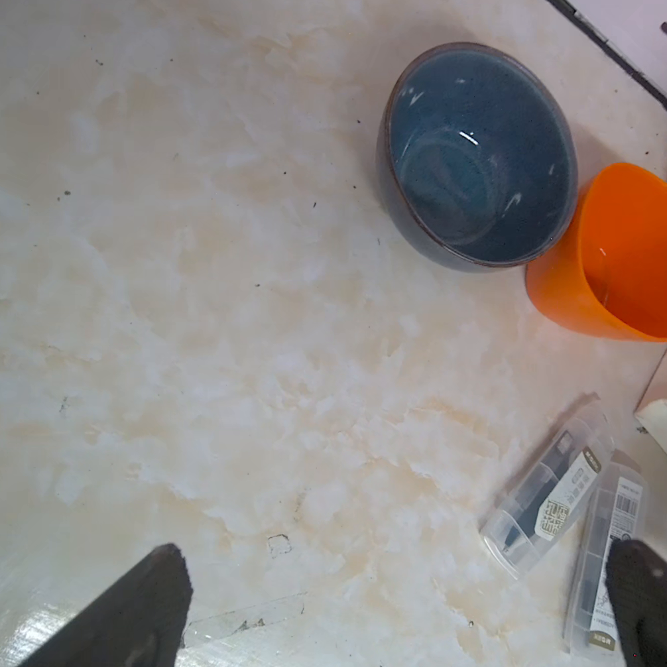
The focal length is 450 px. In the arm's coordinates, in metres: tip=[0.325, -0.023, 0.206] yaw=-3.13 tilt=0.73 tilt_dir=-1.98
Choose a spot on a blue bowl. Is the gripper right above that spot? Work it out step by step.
Blue bowl: pixel (476, 155)
Spot straight below the gripper: (287, 470)
Offset right in the image ≈ 0.130 m
Offset up in the image ≈ 0.214 m
Image right, in the arm's axes = (cos(yaw), sin(yaw)) = (cos(-3.13), sin(-3.13)) = (-1.000, -0.012)
Image up, in the arm's axes = (-sin(yaw), cos(yaw)) = (0.012, -1.000)
Move = offset right × image right + offset up × image up = 0.130 × (-1.000, -0.012) + 0.214 × (0.012, -1.000) = (-0.127, -0.216) m
Goal = tip + move = (0.325, -0.023) + (-0.127, -0.216) = (0.198, -0.239) m
Length of the move = √((-0.127)² + (-0.216)²) = 0.251 m
Lined up (within 0.02 m)? 0.251 ≥ 0.02, so no
